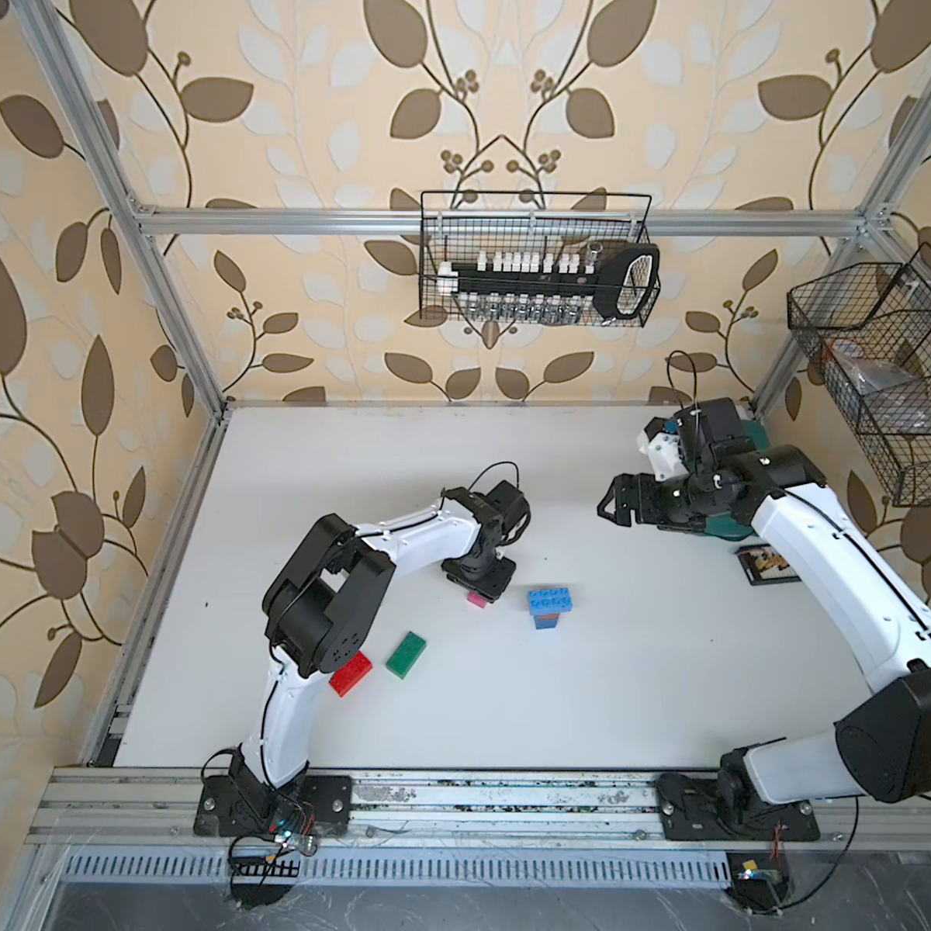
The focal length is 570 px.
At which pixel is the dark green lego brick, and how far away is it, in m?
(408, 648), 0.878 m
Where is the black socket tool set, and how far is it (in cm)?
(606, 281), 84.8 cm
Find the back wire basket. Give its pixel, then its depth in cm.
(455, 226), 92.6 cm
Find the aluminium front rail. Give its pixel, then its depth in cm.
(66, 810), 76.5 cm
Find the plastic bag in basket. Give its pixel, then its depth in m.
(891, 397), 0.710 m
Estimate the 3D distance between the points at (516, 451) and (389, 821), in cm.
57.4
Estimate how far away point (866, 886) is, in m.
0.701
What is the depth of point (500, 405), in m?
1.262
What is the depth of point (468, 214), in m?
0.926
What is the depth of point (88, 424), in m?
0.852
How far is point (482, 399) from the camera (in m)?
1.256
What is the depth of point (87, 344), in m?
0.855
